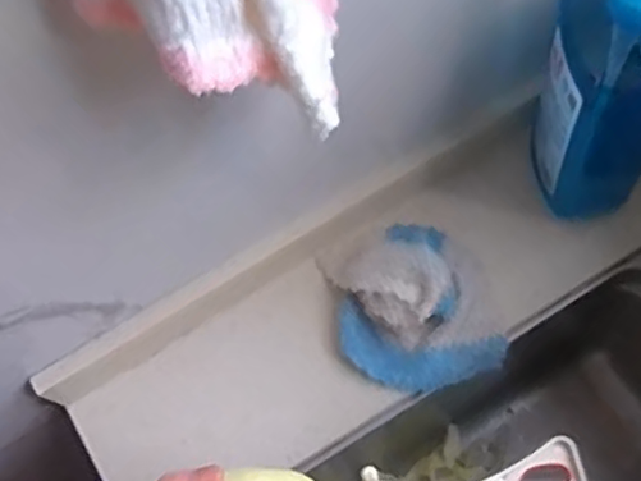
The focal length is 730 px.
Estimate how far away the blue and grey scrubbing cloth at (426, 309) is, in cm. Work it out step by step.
Edges: (376, 232), (439, 389)
Physical size ≈ 13.5 cm
Apparent size = √((439 − 376)² + (389 − 232)²) = 169 px
Depth = focal length × physical size ÷ apparent size = 730 × 13.5 ÷ 169 = 58.3 cm
